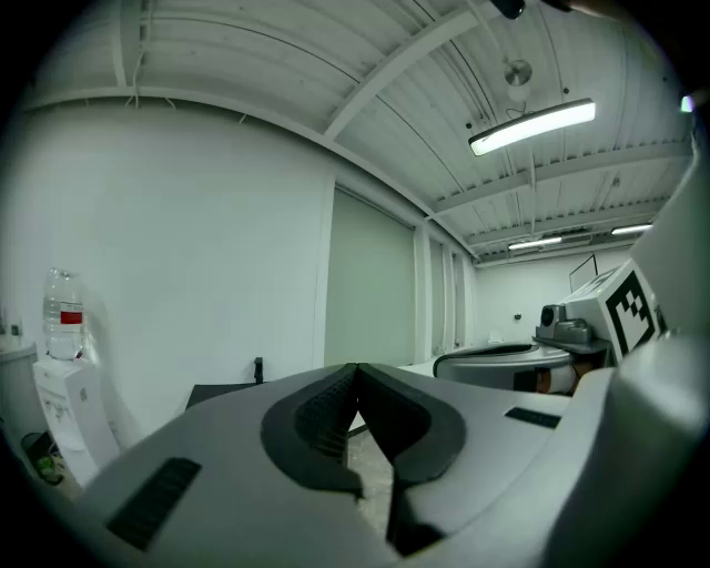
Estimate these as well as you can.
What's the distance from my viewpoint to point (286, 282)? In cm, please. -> That's 113.4 cm.
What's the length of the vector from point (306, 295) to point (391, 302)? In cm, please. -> Around 121.3 cm.
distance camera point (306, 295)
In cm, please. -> About 121.6 cm.
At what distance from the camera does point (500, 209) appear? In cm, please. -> It's 230.1 cm away.
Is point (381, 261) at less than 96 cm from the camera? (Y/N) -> N
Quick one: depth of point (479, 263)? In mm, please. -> Its depth is about 4354 mm.
